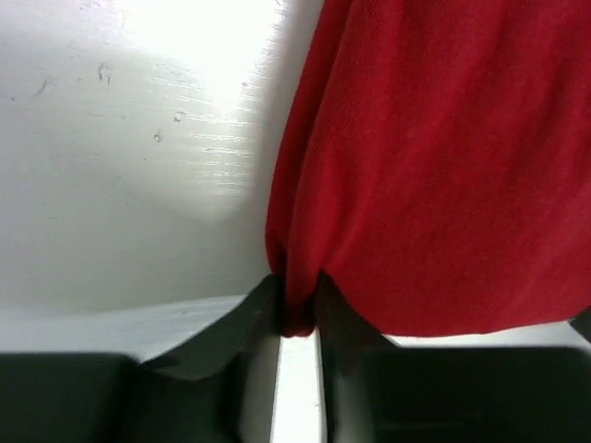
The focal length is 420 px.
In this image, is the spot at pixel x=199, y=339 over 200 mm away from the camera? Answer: No.
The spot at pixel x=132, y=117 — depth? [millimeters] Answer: About 102 mm.
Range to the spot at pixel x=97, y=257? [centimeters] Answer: About 11.8 cm.
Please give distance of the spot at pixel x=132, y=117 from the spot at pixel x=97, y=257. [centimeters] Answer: About 4.2 cm.
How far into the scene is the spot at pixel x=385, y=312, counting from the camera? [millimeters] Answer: About 161 mm.
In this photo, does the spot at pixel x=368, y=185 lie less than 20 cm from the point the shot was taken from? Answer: Yes.
